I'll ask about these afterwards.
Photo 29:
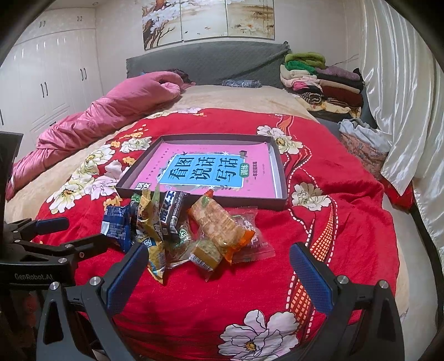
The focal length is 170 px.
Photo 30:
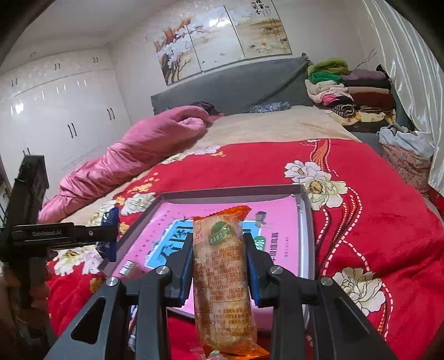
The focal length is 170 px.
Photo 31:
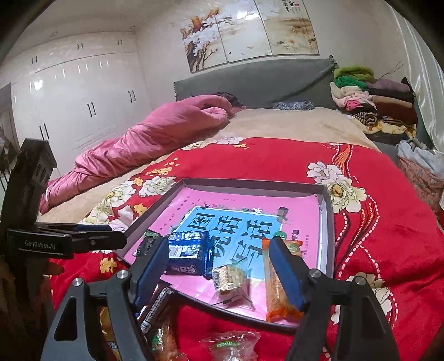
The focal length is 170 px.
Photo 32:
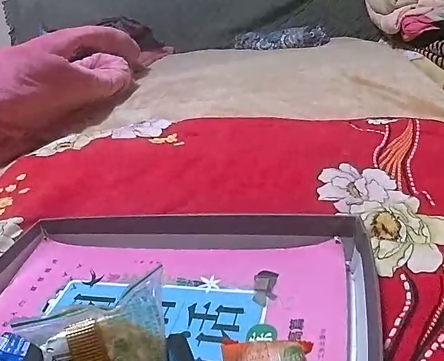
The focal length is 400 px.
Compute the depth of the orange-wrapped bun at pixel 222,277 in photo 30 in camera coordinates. Depth: 83 mm.
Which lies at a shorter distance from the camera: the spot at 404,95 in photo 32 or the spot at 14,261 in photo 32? The spot at 14,261 in photo 32, by the look of it.
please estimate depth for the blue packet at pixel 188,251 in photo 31 Depth: 209 mm.
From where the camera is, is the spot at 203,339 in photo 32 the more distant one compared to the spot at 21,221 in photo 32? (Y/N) N
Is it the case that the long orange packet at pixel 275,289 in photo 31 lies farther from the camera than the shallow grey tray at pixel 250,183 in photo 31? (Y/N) N
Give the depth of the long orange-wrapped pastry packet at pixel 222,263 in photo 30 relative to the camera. That's 87 mm.
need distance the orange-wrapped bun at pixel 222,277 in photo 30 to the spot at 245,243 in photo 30 approx 26 mm
